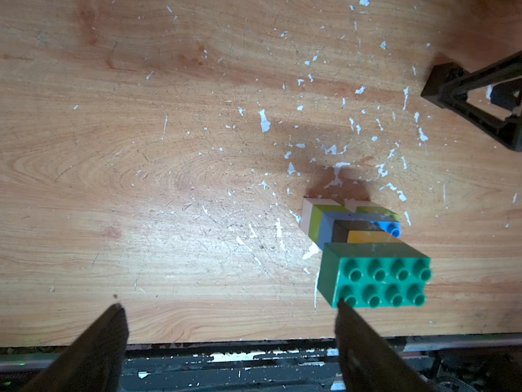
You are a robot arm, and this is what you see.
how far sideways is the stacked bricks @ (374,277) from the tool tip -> right: 0.086 meters
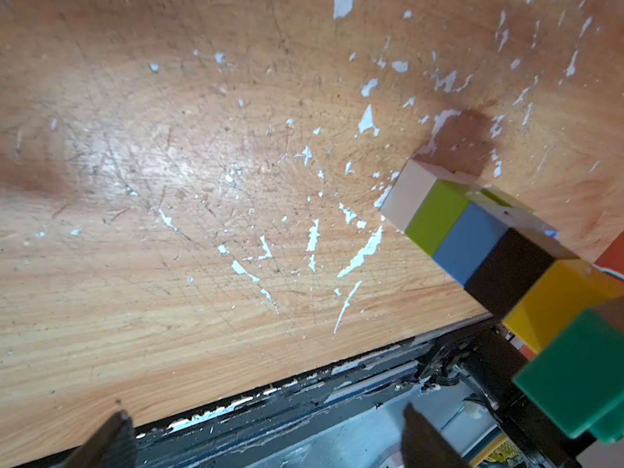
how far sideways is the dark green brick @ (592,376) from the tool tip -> right: 0.108 meters
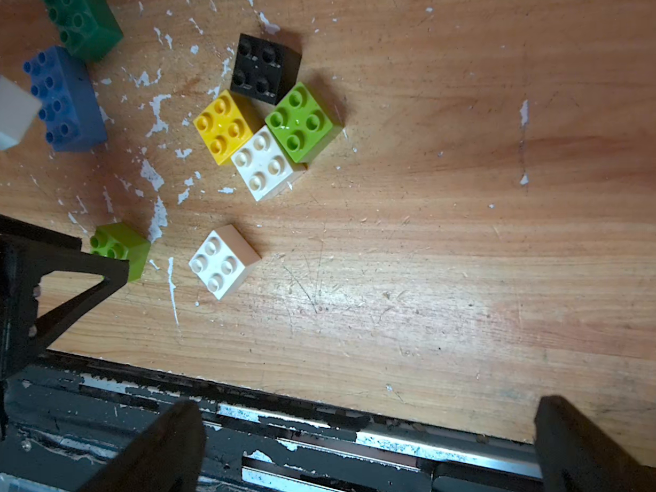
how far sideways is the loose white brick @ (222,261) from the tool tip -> left: 0.100 meters
